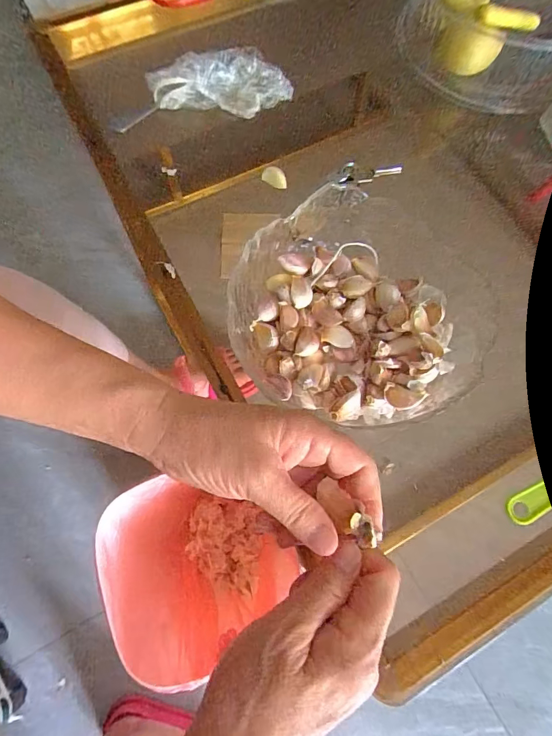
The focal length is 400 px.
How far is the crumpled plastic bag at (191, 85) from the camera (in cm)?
44.7
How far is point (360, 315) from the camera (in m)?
0.30
